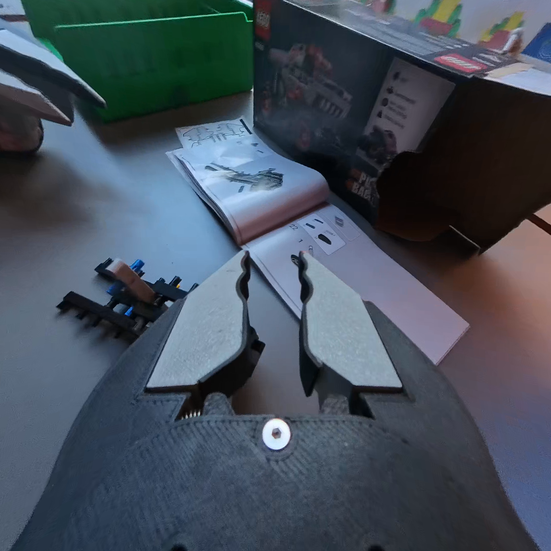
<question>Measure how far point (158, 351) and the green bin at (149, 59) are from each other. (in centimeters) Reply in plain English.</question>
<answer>The straight-line distance between point (158, 351) and the green bin at (149, 59) is 41.9cm.</answer>
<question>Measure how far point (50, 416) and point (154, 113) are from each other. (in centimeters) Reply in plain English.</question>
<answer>The straight-line distance between point (50, 416) and point (154, 113) is 41.5cm.</answer>
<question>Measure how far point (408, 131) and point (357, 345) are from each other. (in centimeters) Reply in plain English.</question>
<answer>The straight-line distance between point (408, 131) and point (357, 345) is 20.7cm.</answer>
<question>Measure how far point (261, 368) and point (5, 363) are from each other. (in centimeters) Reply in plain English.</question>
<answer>The straight-line distance between point (261, 368) and point (5, 363) is 18.6cm.</answer>
